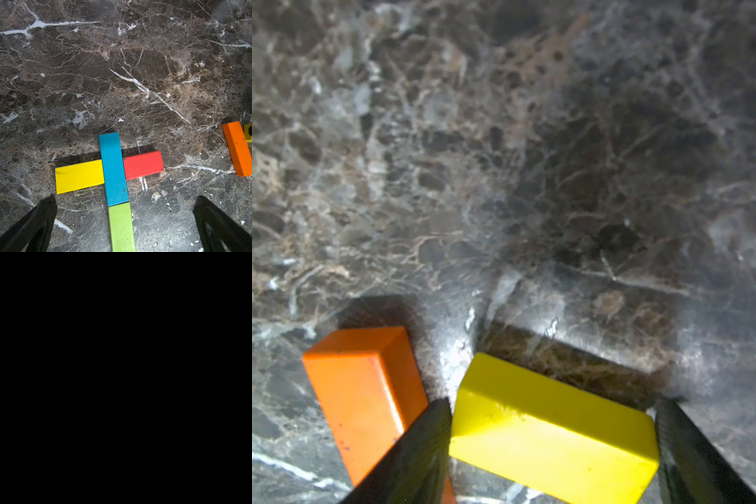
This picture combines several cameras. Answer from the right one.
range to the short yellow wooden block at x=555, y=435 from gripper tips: 8 mm
